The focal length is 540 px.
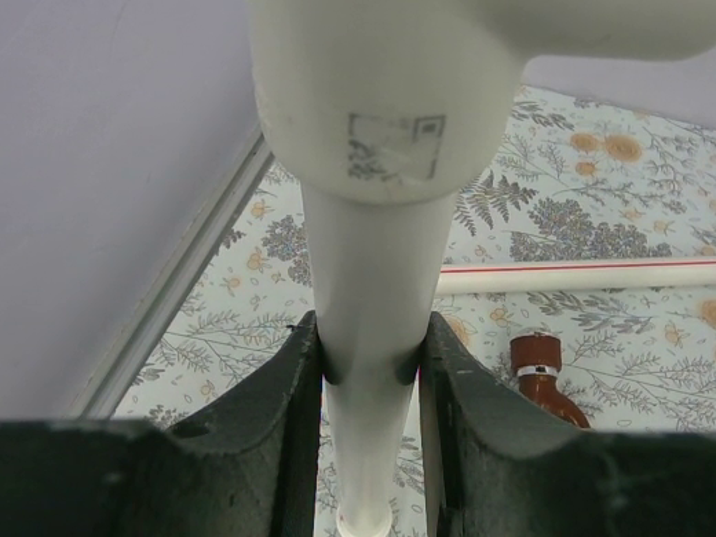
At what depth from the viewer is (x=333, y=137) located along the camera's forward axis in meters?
0.071

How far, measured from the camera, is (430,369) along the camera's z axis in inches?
4.48

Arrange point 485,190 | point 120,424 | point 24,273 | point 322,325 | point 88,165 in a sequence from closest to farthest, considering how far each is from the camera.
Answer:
point 120,424 < point 322,325 < point 24,273 < point 88,165 < point 485,190

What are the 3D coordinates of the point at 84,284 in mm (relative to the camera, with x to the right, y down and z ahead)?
(-217, 12, 438)

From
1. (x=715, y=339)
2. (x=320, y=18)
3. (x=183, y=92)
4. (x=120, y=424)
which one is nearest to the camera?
(x=120, y=424)

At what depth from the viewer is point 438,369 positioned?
0.342 ft

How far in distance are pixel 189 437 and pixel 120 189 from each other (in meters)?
0.423

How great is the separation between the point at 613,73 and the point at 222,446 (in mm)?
629

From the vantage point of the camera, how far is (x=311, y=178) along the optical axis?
0.259 feet

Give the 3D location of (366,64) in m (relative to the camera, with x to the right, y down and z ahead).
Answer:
(0.001, -0.024, 0.062)

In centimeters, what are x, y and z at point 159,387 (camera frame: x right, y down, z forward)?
(-15.2, 9.1, 42.2)

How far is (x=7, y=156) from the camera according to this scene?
0.339 m

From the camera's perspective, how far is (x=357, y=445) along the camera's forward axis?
0.163 meters

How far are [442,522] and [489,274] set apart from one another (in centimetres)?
38.8

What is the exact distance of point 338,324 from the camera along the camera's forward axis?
0.381 feet

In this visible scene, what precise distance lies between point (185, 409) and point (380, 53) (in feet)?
1.299

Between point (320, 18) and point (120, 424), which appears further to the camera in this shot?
point (320, 18)

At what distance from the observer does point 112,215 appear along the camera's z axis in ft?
1.462

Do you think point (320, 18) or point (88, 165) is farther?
point (88, 165)

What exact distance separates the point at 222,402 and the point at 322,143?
1.79 inches

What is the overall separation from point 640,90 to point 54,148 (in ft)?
1.855

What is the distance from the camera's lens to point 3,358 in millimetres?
382

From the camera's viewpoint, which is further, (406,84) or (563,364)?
(563,364)
